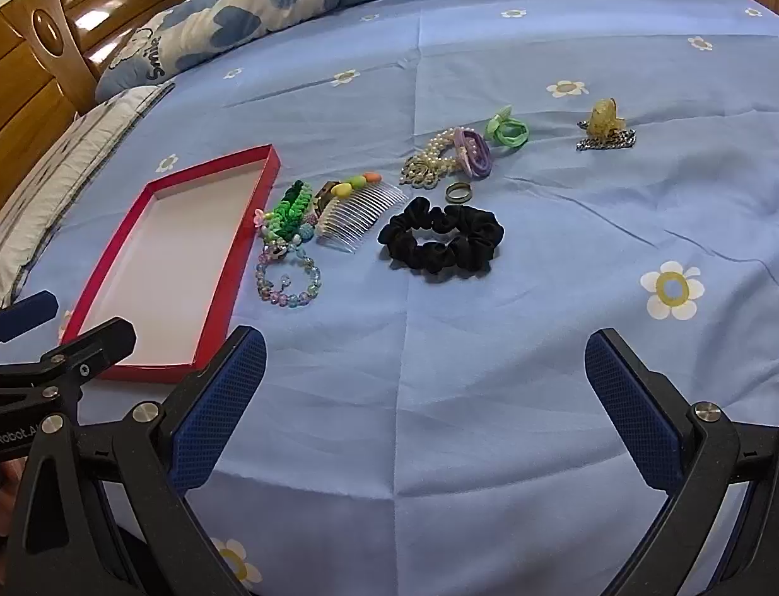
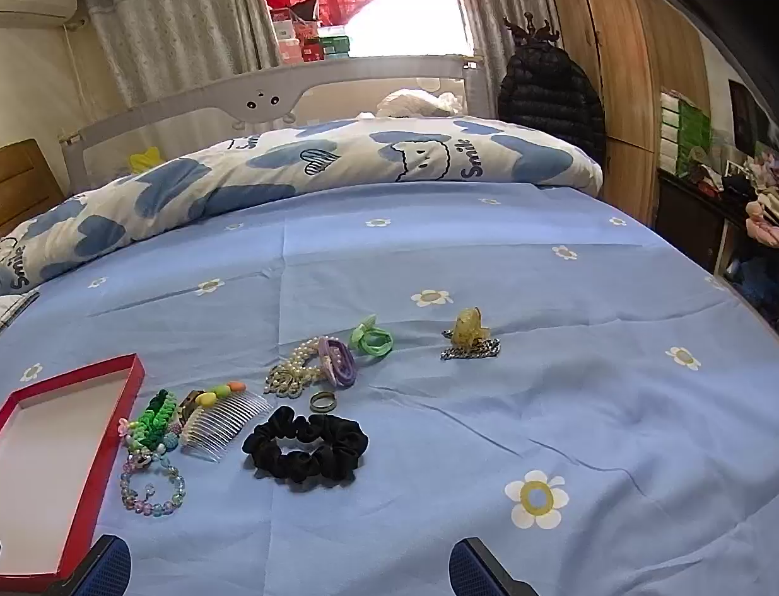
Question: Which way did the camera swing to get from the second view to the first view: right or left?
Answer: left

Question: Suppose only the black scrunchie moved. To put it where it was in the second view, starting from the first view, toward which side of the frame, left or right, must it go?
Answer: left

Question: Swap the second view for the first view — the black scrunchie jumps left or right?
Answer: right

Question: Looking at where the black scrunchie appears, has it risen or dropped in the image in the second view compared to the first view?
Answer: dropped

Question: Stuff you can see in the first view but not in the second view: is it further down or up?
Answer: down

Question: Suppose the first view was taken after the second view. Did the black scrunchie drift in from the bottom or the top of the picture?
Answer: the bottom

